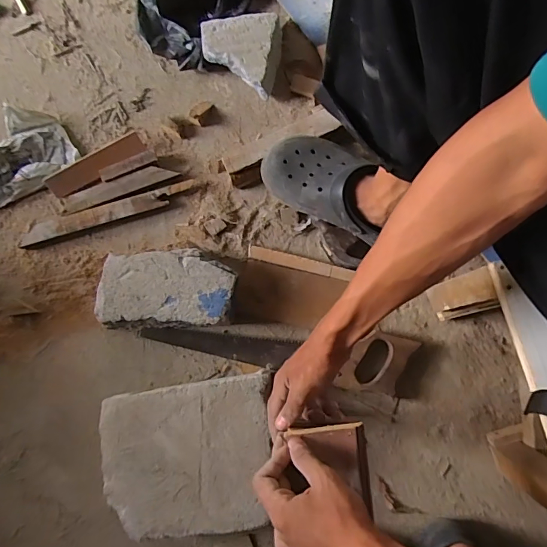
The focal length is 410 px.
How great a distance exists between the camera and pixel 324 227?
65.4cm

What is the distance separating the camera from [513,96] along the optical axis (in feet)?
0.899

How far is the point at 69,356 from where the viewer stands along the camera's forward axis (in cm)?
68.2

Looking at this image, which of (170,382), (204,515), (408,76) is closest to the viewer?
(408,76)

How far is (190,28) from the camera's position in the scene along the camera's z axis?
0.745 m

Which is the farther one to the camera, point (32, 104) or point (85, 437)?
point (32, 104)

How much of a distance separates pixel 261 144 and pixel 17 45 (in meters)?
0.517

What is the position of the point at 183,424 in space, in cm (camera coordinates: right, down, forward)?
(-12.8, 21.5, 58.5)

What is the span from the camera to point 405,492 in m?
0.611

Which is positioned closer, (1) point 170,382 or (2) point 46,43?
(1) point 170,382

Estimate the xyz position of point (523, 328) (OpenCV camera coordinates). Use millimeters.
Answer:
(268, 59, 439)

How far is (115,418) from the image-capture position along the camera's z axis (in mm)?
589

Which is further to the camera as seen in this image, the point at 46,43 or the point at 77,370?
the point at 46,43

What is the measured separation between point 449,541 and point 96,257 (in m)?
0.677

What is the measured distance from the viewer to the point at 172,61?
728 millimetres

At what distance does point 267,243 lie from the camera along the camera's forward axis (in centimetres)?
68.6

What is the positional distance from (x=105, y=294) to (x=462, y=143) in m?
0.516

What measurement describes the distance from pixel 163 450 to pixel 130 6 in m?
0.778

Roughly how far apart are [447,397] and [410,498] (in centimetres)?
16.1

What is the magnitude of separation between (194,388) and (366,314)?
0.305 meters

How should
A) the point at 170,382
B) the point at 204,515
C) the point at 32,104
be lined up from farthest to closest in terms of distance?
the point at 32,104 → the point at 170,382 → the point at 204,515

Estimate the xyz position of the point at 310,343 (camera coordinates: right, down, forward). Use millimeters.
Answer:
(40, 75, 440)

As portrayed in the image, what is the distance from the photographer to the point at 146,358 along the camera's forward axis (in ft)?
2.178
